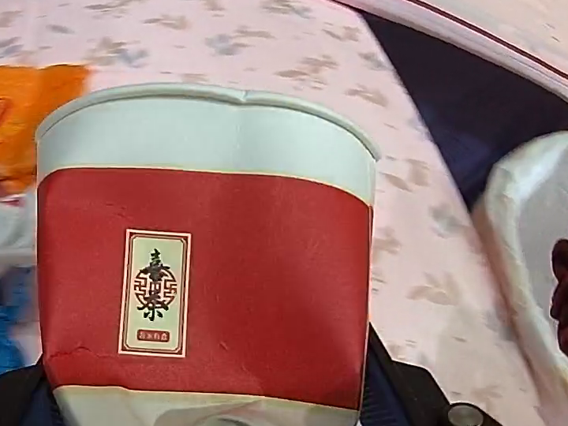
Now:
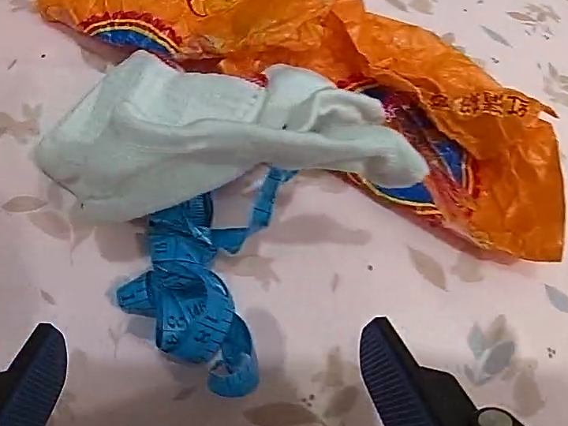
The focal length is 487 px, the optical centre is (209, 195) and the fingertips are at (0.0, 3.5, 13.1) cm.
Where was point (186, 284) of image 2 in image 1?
out of view
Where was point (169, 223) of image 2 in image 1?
out of view
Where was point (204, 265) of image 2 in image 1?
[0, 331]
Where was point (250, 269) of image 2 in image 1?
[34, 330]
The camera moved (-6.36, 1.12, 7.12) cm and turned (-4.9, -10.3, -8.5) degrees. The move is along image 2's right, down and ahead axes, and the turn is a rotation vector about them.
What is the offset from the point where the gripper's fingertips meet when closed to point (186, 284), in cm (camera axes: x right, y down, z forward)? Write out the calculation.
In image 1: out of view, so can't triangulate
Depth by eye ≈ 14.4 cm
Right of the camera = (x − centre x) × depth ÷ focal length = (186 − 209) × 14.4 ÷ 487 = -0.7 cm
Down from the camera = (y − centre y) × depth ÷ focal length = (284 − 195) × 14.4 ÷ 487 = 2.6 cm
From the fingertips = (right, down, depth) − fingertips = (-0.7, 2.6, 14.4) − (0.0, 3.5, 13.1) = (-0.7, -0.9, 1.3) cm
Between the fingers? no
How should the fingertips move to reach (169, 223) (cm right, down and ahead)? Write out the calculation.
In image 1: out of view, so can't triangulate
Depth by eye ≈ 15.6 cm
Right of the camera = (x − centre x) × depth ÷ focal length = (169 − 209) × 15.6 ÷ 487 = -1.3 cm
Down from the camera = (y − centre y) × depth ÷ focal length = (223 − 195) × 15.6 ÷ 487 = 0.9 cm
From the fingertips = (right, down, depth) − fingertips = (-1.3, 0.9, 15.6) − (0.0, 3.5, 13.1) = (-1.3, -2.6, 2.5) cm
Between the fingers? no
